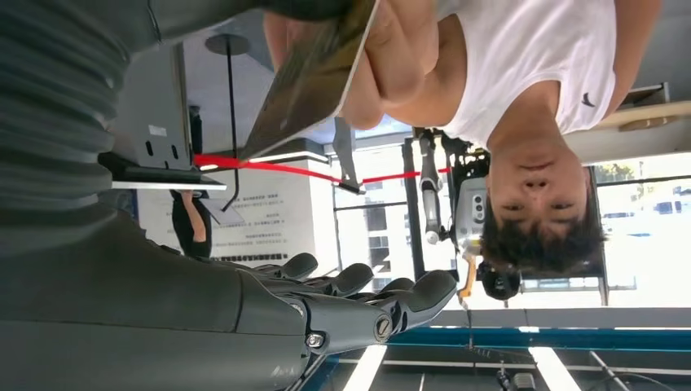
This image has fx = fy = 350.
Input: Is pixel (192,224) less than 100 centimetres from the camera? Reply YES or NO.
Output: NO
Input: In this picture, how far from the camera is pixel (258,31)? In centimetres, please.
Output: Around 218.6 centimetres.
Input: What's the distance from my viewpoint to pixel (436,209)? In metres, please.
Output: Its depth is about 1.862 metres.
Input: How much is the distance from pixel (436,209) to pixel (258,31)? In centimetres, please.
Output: Roughly 154.3 centimetres.
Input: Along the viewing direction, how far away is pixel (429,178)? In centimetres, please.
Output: Around 188.1 centimetres.
